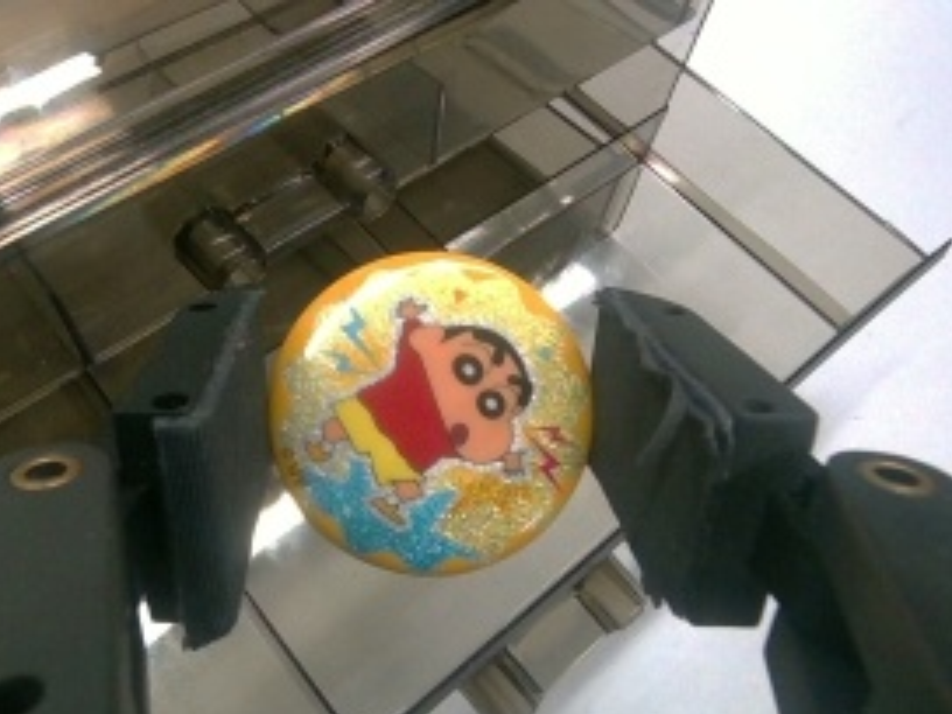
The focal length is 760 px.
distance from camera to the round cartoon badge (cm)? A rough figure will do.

Somewhere near 9 cm.

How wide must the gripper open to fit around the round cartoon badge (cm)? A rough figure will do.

Approximately 4 cm.

